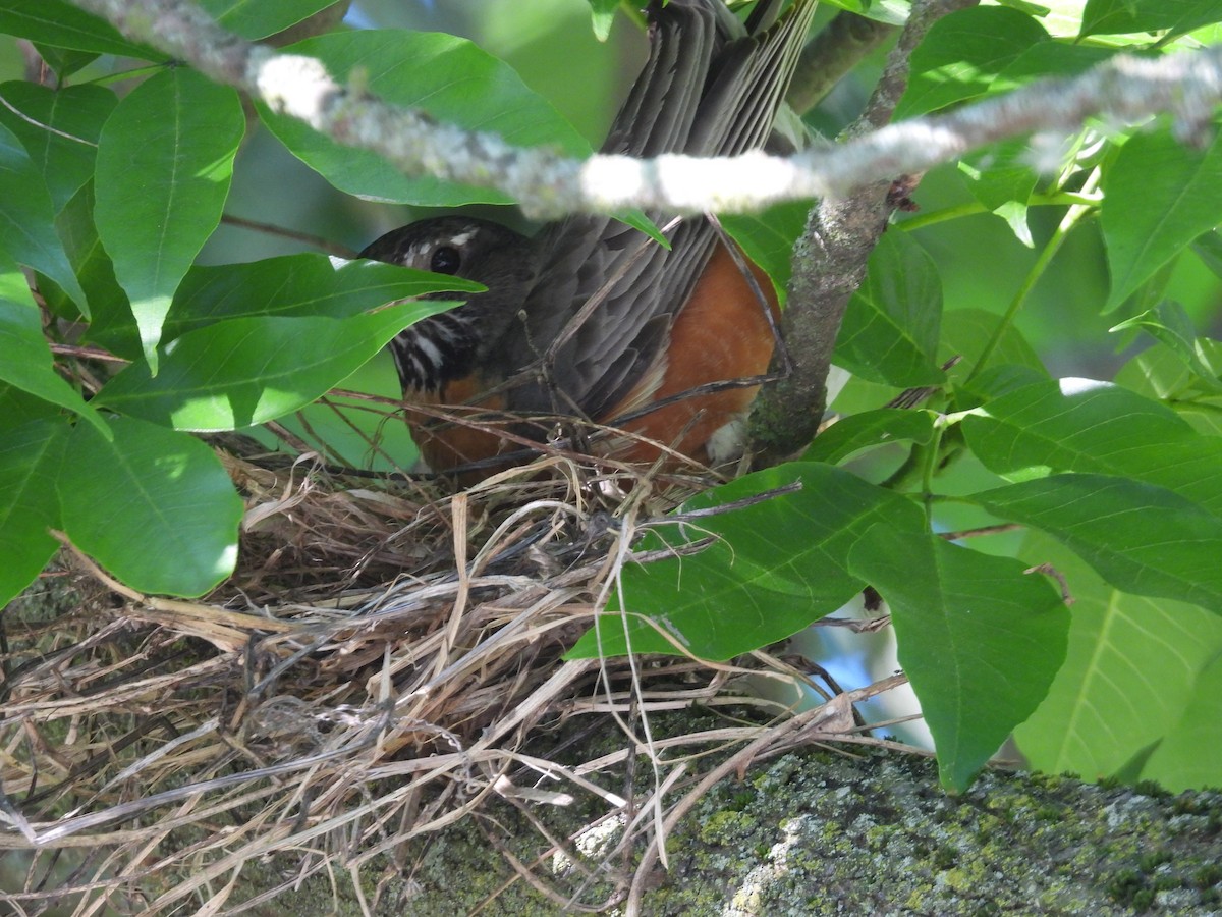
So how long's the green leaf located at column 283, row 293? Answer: It comes to about 0.120 metres.
